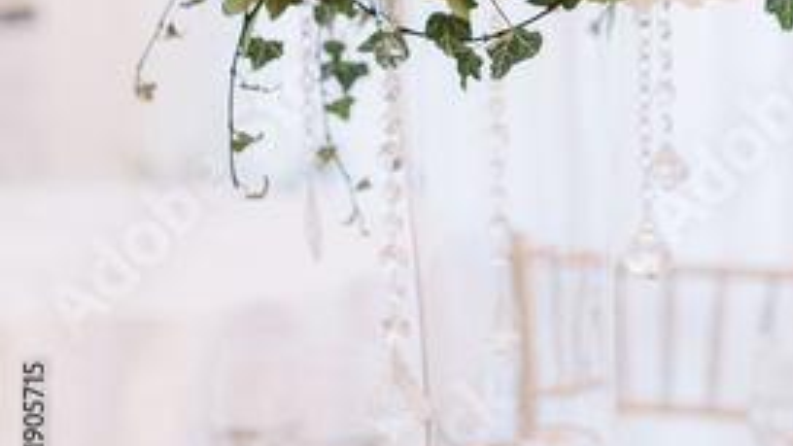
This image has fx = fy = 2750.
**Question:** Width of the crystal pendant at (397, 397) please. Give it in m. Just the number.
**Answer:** 0.030

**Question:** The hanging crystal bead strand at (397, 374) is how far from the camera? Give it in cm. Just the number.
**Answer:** 150.4

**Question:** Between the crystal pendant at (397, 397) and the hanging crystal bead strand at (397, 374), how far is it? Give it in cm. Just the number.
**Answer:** 1.3

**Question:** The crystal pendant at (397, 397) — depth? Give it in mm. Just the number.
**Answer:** 1502

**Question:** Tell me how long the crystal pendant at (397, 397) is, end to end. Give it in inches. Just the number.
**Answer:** 1.9

